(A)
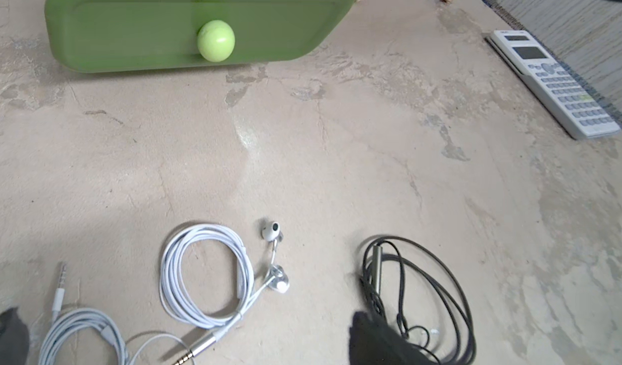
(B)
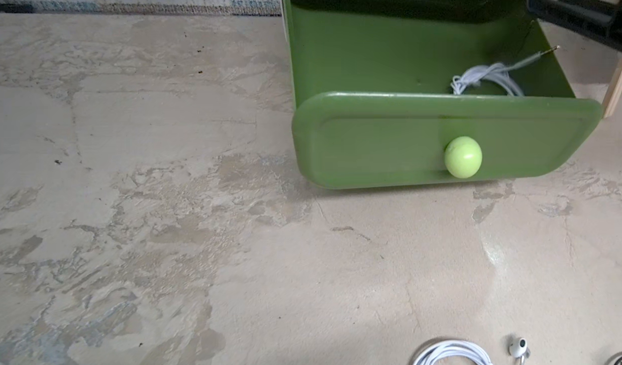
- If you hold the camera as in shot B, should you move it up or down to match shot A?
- Down
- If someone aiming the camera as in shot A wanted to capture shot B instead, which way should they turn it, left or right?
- Left
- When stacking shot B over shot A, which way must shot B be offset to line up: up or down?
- Up
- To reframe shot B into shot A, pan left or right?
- Right
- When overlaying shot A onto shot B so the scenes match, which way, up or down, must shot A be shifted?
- Down
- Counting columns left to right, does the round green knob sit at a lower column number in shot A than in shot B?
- Yes
